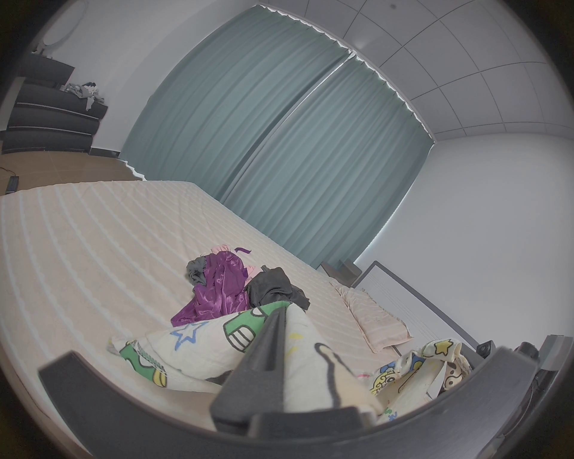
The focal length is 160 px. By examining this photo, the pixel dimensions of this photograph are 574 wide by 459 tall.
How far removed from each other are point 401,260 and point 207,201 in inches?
71.91

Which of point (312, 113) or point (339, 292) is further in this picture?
point (312, 113)

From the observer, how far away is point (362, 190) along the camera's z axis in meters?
1.66

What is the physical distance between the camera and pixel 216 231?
78.4 centimetres

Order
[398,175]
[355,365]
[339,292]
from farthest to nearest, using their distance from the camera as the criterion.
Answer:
[398,175] → [339,292] → [355,365]

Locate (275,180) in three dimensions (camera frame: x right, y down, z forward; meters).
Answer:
(-0.106, -0.506, 1.545)

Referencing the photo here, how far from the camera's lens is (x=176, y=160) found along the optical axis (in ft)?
4.55

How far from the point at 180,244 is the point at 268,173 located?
1219mm

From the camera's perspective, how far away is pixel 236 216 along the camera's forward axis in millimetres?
1248

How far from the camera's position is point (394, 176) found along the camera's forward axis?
1.65 m

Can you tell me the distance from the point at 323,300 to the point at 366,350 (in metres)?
0.40

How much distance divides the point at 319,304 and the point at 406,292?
0.86m

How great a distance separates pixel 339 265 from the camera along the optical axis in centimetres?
192.2

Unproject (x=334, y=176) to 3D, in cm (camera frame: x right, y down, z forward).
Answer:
(53.5, -58.2, 158.8)

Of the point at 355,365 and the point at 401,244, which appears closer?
the point at 355,365

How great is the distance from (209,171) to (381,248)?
209.9 cm

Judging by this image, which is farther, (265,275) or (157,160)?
(157,160)

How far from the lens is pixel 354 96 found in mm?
1360

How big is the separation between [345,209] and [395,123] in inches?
53.73

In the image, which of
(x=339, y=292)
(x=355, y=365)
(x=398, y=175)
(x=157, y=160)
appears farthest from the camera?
(x=398, y=175)

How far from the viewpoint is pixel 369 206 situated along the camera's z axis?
5.669 ft

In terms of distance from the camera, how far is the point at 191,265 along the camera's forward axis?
1.242 ft

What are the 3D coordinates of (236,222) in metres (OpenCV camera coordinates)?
(-0.370, -0.051, 1.123)
